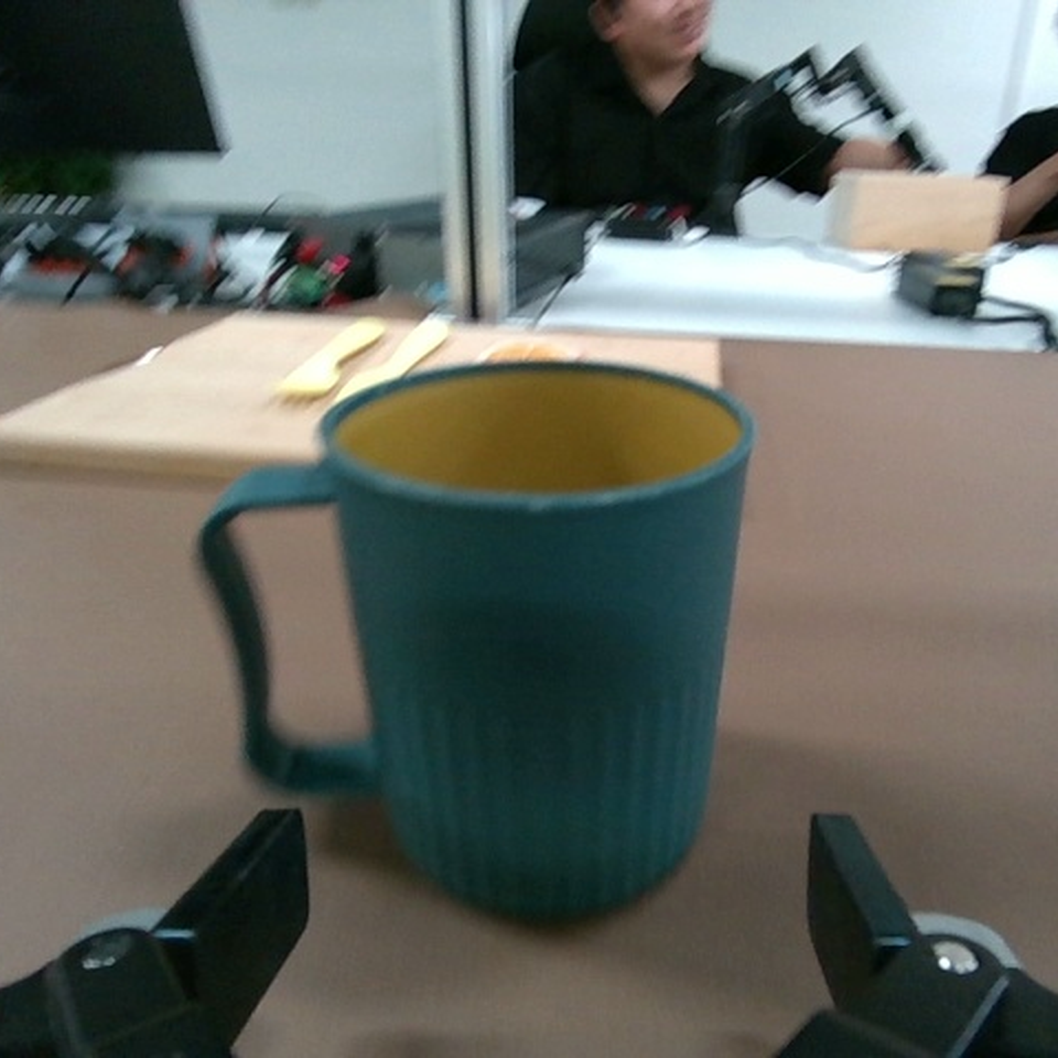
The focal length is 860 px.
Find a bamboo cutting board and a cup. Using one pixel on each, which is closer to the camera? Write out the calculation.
Bamboo cutting board: at (195, 413), depth ≈ 40.3 cm
Cup: at (538, 516), depth ≈ 13.3 cm
Compare the depths: 13.3 < 40.3
Closer: cup
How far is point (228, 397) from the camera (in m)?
0.424
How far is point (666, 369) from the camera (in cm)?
49.3
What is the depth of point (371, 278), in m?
0.764
